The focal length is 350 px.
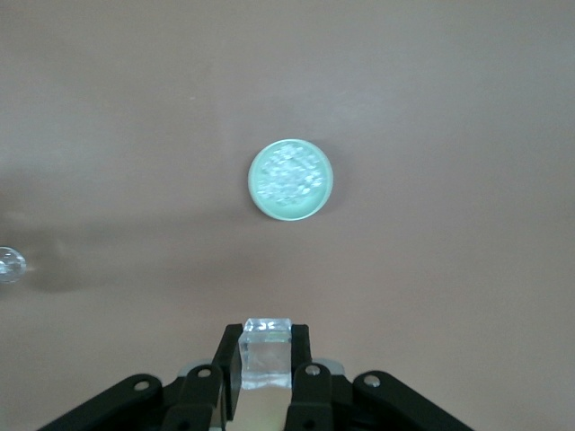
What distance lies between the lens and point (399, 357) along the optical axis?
2.259 ft

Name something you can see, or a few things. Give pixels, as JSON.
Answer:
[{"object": "clear ice cube", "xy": [266, 351]}]

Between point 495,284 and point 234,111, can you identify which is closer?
point 234,111

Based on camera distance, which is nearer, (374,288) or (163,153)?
(163,153)

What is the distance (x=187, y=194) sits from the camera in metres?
0.622

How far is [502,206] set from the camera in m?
0.637

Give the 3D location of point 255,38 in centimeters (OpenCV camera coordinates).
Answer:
(-5.7, -29.8, 57.6)

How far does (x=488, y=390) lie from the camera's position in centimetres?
70.7

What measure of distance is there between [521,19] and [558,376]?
0.690 m

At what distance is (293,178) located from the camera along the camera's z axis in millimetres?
595

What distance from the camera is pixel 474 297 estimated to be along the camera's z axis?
0.668m

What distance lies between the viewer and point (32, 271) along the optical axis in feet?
2.104

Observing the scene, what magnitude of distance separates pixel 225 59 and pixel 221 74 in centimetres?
2.6

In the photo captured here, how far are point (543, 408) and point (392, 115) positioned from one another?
682mm

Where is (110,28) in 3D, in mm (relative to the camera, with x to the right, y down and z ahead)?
(-295, -312, 569)

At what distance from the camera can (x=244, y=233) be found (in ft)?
2.087

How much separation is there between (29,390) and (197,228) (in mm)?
480
